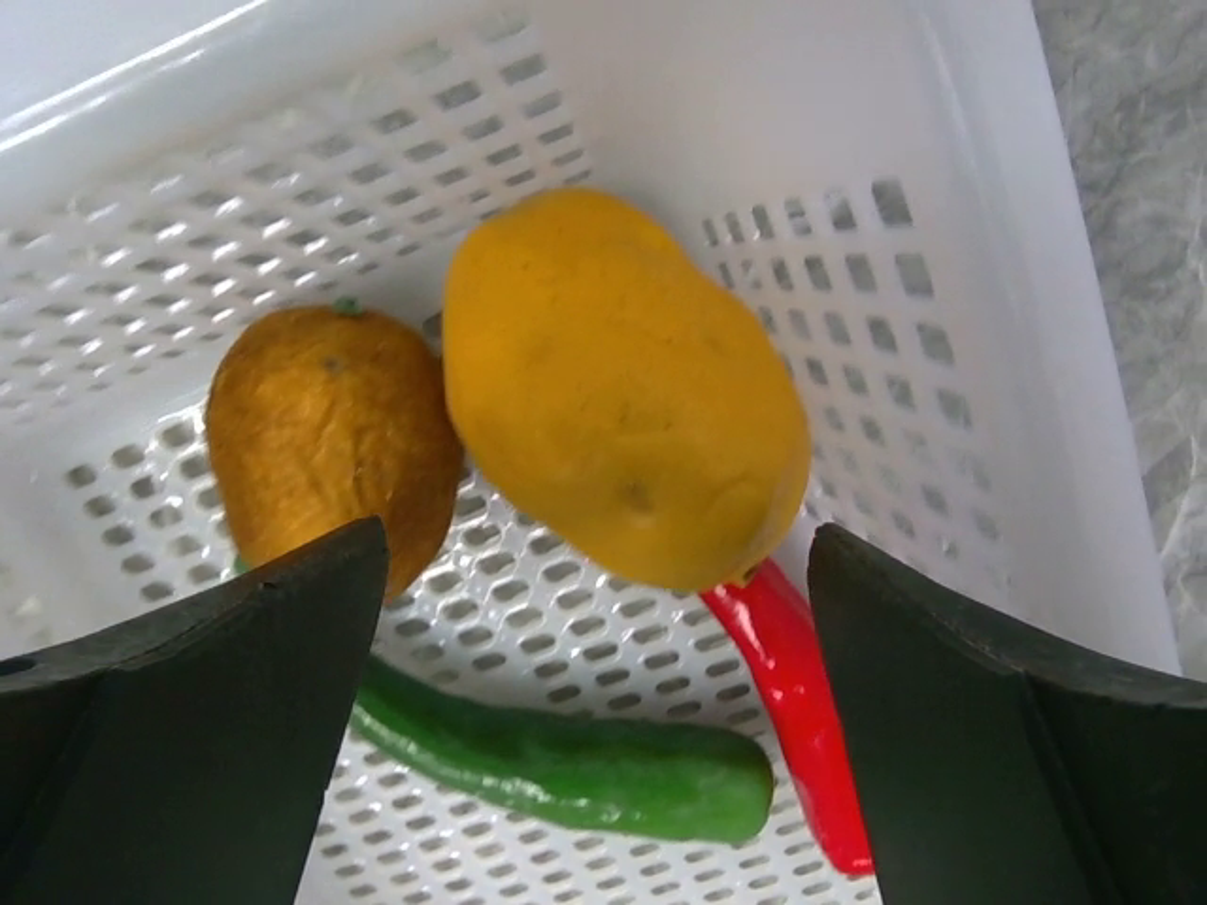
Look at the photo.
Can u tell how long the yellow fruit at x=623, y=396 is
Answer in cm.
8.6 centimeters.
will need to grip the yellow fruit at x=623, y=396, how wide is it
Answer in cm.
5.8 centimeters.
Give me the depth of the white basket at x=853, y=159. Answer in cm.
10.2 centimeters.
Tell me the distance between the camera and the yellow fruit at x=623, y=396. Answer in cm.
13.1 centimeters.
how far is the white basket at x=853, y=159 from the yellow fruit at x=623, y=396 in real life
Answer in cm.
5.3 centimeters.
